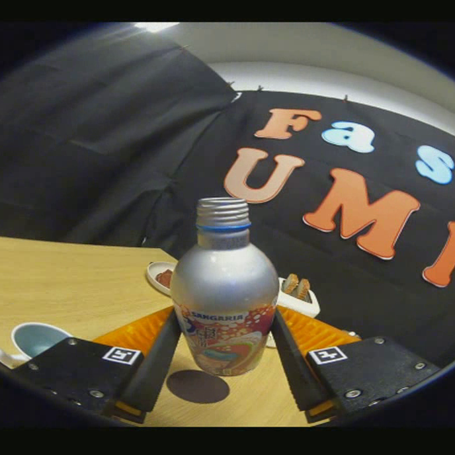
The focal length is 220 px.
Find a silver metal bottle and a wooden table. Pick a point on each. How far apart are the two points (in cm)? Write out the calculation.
Silver metal bottle: pixel (225, 298), depth ≈ 10.2 cm
Wooden table: pixel (57, 285), depth ≈ 33.6 cm
Difference across the image ≈ 34.8 cm
Depth difference = 33.6 - 10.2 = 23.4 cm
Distance = √(difference across the image² + depth difference²) = √(34.8² + 23.4²) = 41.9 cm
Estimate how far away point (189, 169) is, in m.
1.060
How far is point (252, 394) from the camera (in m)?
0.293
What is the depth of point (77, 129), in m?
0.536
